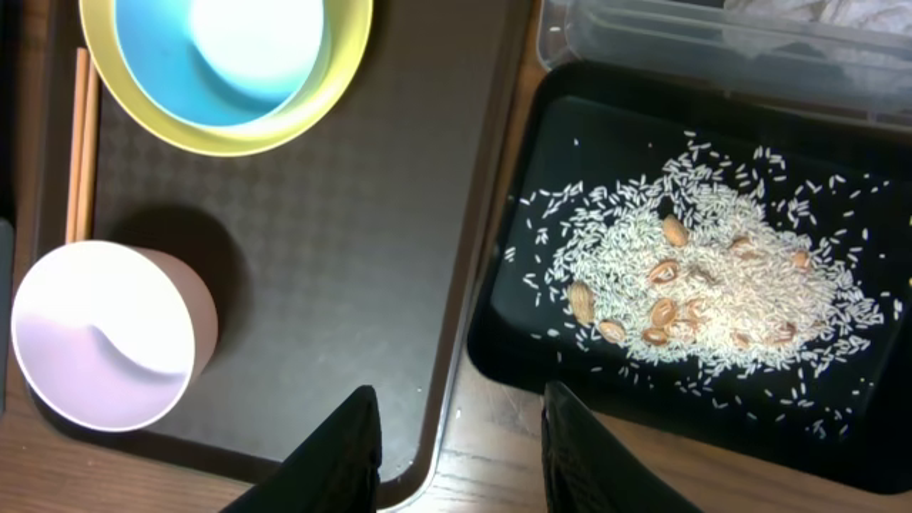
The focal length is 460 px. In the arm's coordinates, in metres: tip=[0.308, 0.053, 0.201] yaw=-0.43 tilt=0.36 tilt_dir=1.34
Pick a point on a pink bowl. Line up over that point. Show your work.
Pink bowl: at (109, 335)
Going straight down, the gripper lands at: (477, 282)
Offset right in the picture ~ -0.262 m
Offset up in the picture ~ -0.042 m
Picture right, in the arm's axes = (cos(yaw), sin(yaw)) = (cos(-0.43), sin(-0.43)) = (0.909, -0.417)
Picture up, in the arm's axes = (-sin(yaw), cos(yaw)) = (0.417, 0.909)
Move = offset right * picture right + offset up * picture up = -0.262 * (0.909, -0.417) + (-0.042) * (0.417, 0.909) = (-0.256, 0.071) m
Goal = tip + move = (0.308, 0.053) + (-0.256, 0.071) = (0.052, 0.124) m
Distance to move = sqrt((-0.256)**2 + 0.071**2) = 0.266 m
Lined up to begin with (within 0.02 m)? 0.266 >= 0.02, so no
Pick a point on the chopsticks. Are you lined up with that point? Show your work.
Chopsticks: at (79, 143)
Going straight down, the gripper lands at: (477, 282)
Offset right in the picture ~ -0.271 m
Offset up in the picture ~ 0.091 m
Picture right, in the arm's axes = (cos(yaw), sin(yaw)) = (cos(-0.43), sin(-0.43)) = (0.909, -0.417)
Picture up, in the arm's axes = (-sin(yaw), cos(yaw)) = (0.417, 0.909)
Move = offset right * picture right + offset up * picture up = -0.271 * (0.909, -0.417) + 0.091 * (0.417, 0.909) = (-0.208, 0.196) m
Goal = tip + move = (0.308, 0.053) + (-0.208, 0.196) = (0.100, 0.249) m
Distance to move = sqrt((-0.208)**2 + 0.196**2) = 0.286 m
Lined up (within 0.02 m)? 0.286 >= 0.02, so no
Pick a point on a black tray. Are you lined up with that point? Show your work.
Black tray: at (515, 335)
Going straight down, the gripper lands at: (477, 282)
Offset right in the picture ~ 0.025 m
Offset up in the picture ~ -0.036 m
Picture right, in the arm's axes = (cos(yaw), sin(yaw)) = (cos(-0.43), sin(-0.43)) = (0.909, -0.417)
Picture up, in the arm's axes = (-sin(yaw), cos(yaw)) = (0.417, 0.909)
Move = offset right * picture right + offset up * picture up = 0.025 * (0.909, -0.417) + (-0.036) * (0.417, 0.909) = (0.008, -0.043) m
Goal = tip + move = (0.308, 0.053) + (0.008, -0.043) = (0.316, 0.010) m
Distance to move = sqrt(0.008**2 + (-0.043)**2) = 0.044 m
Lined up (within 0.02 m)? 0.044 >= 0.02, so no
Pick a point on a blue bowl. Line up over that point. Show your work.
Blue bowl: at (244, 52)
Going straight down, the gripper lands at: (477, 282)
Offset right in the picture ~ -0.151 m
Offset up in the picture ~ 0.149 m
Picture right, in the arm's axes = (cos(yaw), sin(yaw)) = (cos(-0.43), sin(-0.43)) = (0.909, -0.417)
Picture up, in the arm's axes = (-sin(yaw), cos(yaw)) = (0.417, 0.909)
Move = offset right * picture right + offset up * picture up = -0.151 * (0.909, -0.417) + 0.149 * (0.417, 0.909) = (-0.075, 0.198) m
Goal = tip + move = (0.308, 0.053) + (-0.075, 0.198) = (0.233, 0.251) m
Distance to move = sqrt((-0.075)**2 + 0.198**2) = 0.212 m
Lined up to begin with (within 0.02 m)? 0.212 >= 0.02, so no
